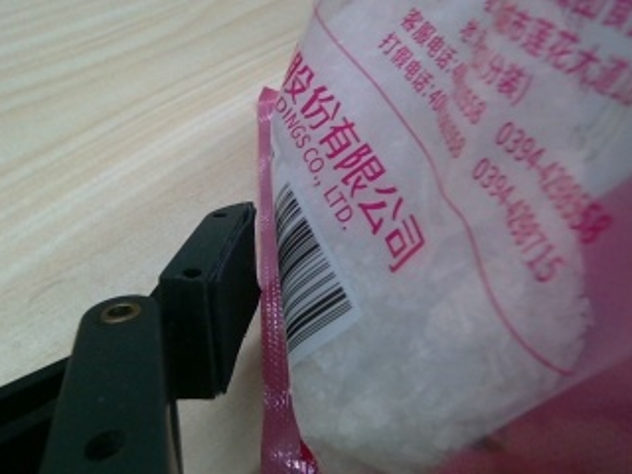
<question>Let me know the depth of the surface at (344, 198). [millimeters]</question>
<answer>Approximately 82 millimeters</answer>
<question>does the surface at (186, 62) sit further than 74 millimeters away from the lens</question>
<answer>Yes</answer>
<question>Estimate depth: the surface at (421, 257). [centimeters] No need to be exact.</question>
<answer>Approximately 7 centimeters</answer>
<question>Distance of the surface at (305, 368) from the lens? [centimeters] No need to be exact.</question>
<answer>Approximately 8 centimeters</answer>
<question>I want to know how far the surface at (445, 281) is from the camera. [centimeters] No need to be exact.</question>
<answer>Approximately 6 centimeters</answer>
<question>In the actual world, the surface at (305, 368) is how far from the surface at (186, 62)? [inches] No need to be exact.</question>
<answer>Approximately 6 inches</answer>
